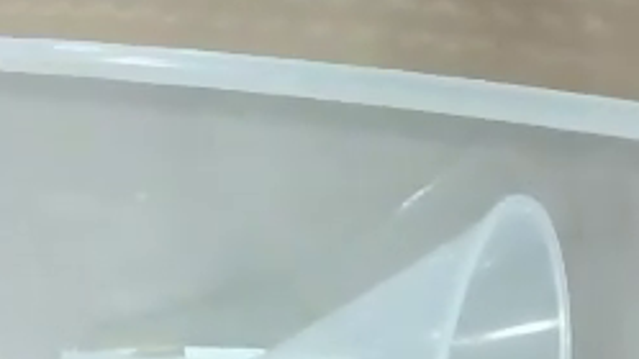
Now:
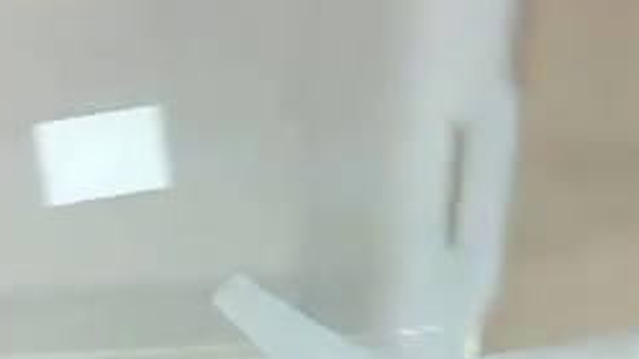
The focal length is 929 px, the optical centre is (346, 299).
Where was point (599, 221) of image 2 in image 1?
out of view
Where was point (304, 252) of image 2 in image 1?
out of view
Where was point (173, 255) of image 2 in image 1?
out of view
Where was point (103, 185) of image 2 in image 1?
out of view
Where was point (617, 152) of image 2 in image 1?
out of view
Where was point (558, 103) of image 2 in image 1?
out of view
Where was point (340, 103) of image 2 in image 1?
out of view
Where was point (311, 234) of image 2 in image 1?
out of view
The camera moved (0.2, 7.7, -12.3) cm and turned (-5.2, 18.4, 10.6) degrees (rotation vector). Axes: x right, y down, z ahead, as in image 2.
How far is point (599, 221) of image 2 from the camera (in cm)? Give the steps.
In image 1: out of view, so can't triangulate
Depth ≈ 43.0 cm
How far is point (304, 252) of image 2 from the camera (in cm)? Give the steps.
In image 1: out of view, so can't triangulate
Depth ≈ 40.4 cm
